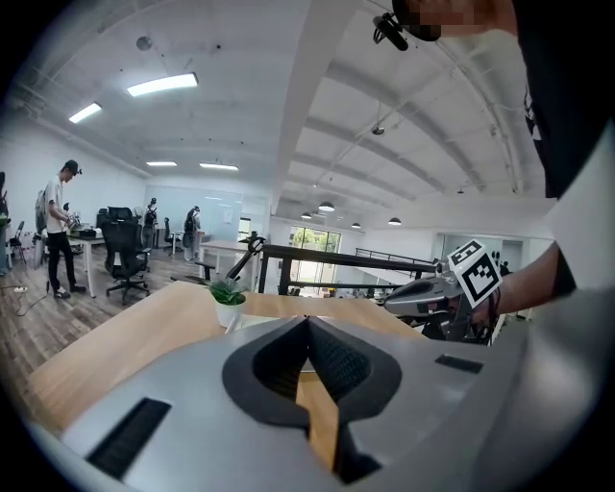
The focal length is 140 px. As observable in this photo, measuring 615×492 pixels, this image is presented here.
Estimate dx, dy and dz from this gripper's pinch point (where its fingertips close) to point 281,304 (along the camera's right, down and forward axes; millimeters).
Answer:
(-138, 238, 580)

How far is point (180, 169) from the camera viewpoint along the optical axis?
156.75 inches

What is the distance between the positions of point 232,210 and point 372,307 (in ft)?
17.810

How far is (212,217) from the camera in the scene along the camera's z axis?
458.9 centimetres

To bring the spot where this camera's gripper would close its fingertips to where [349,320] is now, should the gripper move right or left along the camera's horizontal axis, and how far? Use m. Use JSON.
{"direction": "right", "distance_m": 0.188}

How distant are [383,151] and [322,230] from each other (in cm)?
406.5

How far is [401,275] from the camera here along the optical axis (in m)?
5.319

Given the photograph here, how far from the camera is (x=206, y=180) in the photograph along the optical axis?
444.6 centimetres

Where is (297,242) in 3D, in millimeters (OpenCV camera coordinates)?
(-425, -146, 6344)

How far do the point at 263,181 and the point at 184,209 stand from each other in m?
3.068

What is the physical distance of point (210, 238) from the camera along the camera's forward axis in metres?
4.564

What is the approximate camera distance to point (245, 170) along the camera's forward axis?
15.965ft

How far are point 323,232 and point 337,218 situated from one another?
107.7 cm

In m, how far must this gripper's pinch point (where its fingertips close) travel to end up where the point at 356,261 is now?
1.051

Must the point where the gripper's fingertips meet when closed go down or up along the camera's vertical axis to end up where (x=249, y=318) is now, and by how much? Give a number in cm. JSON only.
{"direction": "down", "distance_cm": 16.9}

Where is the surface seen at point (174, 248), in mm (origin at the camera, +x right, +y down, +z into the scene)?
(-4263, 79, 3715)

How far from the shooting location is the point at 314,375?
0.993 feet

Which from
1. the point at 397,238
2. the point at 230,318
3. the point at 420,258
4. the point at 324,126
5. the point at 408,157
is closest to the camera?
the point at 230,318

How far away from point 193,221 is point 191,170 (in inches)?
92.24

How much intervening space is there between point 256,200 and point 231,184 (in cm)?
113.9

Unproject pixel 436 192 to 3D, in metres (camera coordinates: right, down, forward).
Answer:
(5.471, -2.255, 4.723)

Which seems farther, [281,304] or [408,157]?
[408,157]

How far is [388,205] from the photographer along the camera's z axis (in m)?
6.304

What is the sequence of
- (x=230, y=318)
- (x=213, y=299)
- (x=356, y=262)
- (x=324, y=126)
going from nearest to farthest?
(x=230, y=318), (x=213, y=299), (x=356, y=262), (x=324, y=126)

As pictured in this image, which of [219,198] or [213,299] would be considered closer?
[213,299]

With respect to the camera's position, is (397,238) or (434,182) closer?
(434,182)

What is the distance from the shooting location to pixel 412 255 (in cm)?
552.6
